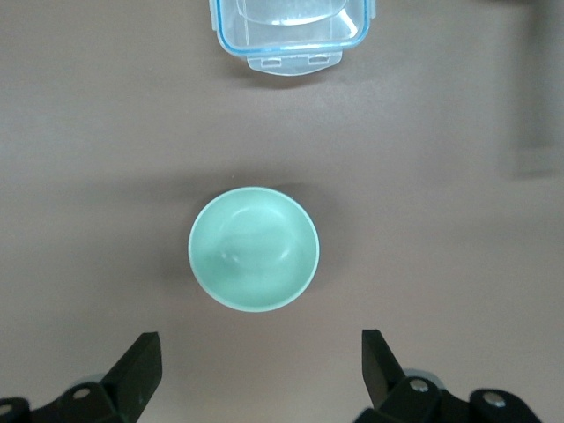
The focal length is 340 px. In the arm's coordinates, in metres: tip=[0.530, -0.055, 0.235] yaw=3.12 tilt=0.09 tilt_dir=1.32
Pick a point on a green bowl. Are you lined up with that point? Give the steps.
Green bowl: at (253, 242)
Spot straight below the gripper: (276, 225)
Gap right in the picture ≈ -0.028 m
Gap up in the picture ≈ -0.021 m
Picture right, in the arm's axes = (cos(yaw), sin(yaw)) = (cos(3.12), sin(3.12)) = (-1.000, 0.022)
Picture up, in the arm's axes = (-sin(yaw), cos(yaw)) = (-0.022, -1.000)
Move = gap right * picture right + gap up * picture up = -0.028 * (-1.000, 0.022) + (-0.021) * (-0.022, -1.000) = (0.028, 0.020) m
New position = tip + move = (0.530, -0.055) + (0.028, 0.020) = (0.558, -0.035) m
Length of the move = sqrt(0.028^2 + 0.020^2) = 0.034 m
Lined up (within 0.02 m)? 0.034 >= 0.02, so no
